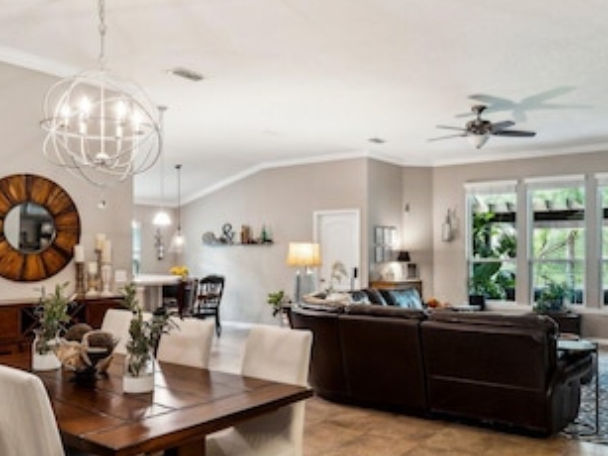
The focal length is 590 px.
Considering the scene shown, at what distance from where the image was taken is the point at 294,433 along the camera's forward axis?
2.89m

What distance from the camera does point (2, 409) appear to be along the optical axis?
205 centimetres

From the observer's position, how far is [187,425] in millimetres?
2172

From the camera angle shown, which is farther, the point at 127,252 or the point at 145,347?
the point at 127,252

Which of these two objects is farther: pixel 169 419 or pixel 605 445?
pixel 605 445

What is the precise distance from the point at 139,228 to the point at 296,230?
4.50m

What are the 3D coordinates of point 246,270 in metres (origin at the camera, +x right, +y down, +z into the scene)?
(-1.02, 0.79, 10.83)

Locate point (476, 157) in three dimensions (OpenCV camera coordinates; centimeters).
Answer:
(277, -111, 940)

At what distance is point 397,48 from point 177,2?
5.80 ft

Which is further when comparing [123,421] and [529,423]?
[529,423]

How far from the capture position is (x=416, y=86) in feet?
19.1

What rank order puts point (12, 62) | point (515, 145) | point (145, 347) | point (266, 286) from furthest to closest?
point (266, 286)
point (515, 145)
point (12, 62)
point (145, 347)

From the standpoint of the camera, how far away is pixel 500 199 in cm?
931

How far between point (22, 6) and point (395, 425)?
398cm

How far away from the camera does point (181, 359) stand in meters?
3.50

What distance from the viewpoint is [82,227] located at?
532cm

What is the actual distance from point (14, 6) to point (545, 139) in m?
6.64

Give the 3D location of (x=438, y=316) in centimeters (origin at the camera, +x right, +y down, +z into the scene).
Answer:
(106, 69, 455)

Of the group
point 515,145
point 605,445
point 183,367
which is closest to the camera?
point 183,367

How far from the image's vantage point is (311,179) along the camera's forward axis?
988cm

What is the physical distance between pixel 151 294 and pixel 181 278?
632 millimetres

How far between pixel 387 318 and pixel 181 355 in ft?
6.20

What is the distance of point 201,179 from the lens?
11.3 meters
